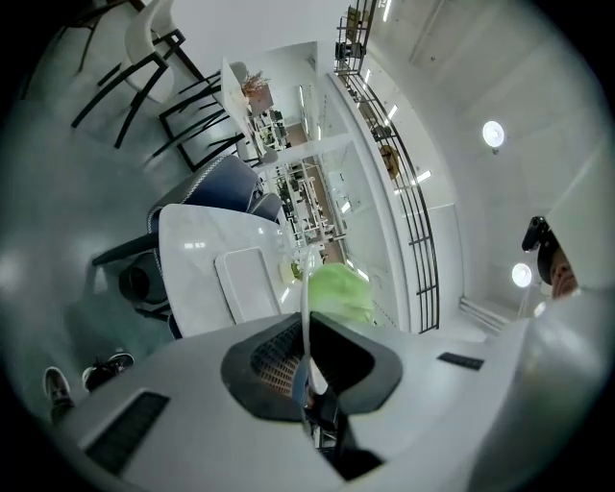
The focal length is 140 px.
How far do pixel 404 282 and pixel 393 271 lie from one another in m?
0.393

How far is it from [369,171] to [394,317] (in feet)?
11.403

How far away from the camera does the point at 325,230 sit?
3.033 m

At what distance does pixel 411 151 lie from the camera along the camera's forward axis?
3.216 metres

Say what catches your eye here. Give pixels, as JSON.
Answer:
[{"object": "cabbage", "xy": [341, 294]}, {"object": "plate", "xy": [306, 308]}]

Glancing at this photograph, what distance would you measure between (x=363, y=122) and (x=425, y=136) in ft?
6.405

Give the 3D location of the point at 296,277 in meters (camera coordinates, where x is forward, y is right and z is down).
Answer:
(0.841, -0.066, 0.208)

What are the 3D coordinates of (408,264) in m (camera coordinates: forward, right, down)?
(2.720, 2.167, 0.486)

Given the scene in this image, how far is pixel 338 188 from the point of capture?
288.5 centimetres

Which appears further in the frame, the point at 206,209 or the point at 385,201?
the point at 385,201

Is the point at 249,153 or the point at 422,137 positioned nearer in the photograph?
the point at 249,153

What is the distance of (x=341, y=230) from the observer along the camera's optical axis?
297.1 cm

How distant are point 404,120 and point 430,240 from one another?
3508mm

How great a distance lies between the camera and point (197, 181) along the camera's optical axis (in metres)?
0.350

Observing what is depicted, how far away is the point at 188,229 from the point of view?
10.99 inches

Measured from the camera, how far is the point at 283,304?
75.6 cm

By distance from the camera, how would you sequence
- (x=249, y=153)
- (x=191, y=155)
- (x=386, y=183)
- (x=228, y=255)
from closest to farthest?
(x=228, y=255)
(x=191, y=155)
(x=249, y=153)
(x=386, y=183)

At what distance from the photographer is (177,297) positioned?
20.5 cm
